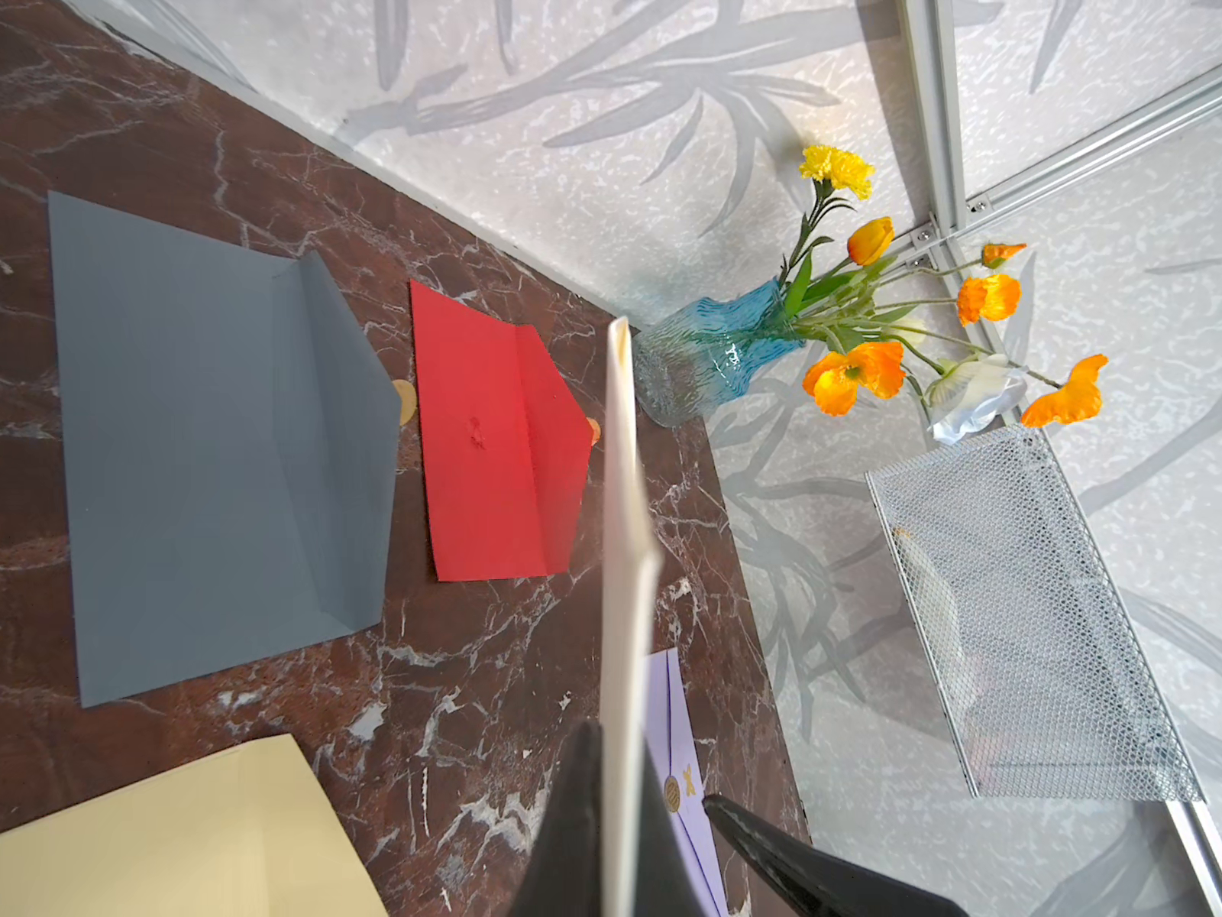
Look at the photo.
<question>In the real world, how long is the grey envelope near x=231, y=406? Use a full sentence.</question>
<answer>The real-world length of the grey envelope near x=231, y=406 comes to approximately 21.8 centimetres.</answer>
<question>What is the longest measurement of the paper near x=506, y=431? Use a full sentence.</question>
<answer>The actual length of the paper near x=506, y=431 is close to 21.7 centimetres.</answer>
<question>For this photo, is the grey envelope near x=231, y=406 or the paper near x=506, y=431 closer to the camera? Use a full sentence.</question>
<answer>Of the grey envelope near x=231, y=406 and the paper near x=506, y=431, the camera is closer to the grey envelope.</answer>
